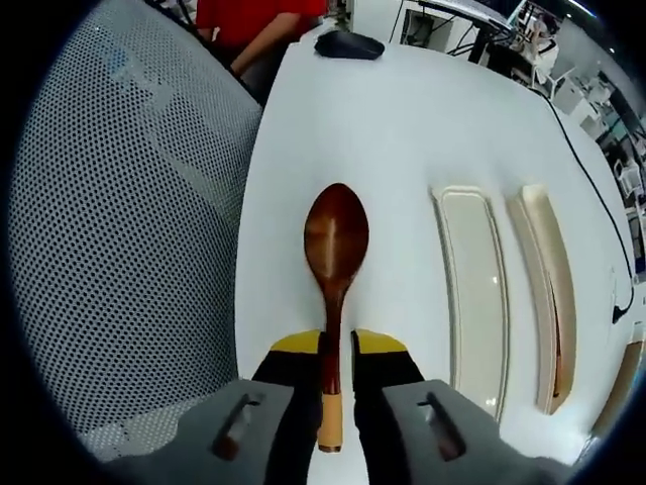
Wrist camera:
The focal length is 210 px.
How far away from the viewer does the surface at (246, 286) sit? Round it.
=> About 0.14 m from the camera.
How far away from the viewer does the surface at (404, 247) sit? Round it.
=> About 0.14 m from the camera.
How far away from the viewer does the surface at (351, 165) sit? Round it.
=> About 0.16 m from the camera.
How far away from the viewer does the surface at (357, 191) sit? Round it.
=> About 0.16 m from the camera.
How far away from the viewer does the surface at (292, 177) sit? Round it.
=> About 0.16 m from the camera.
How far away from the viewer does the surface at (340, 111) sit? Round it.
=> About 0.19 m from the camera.
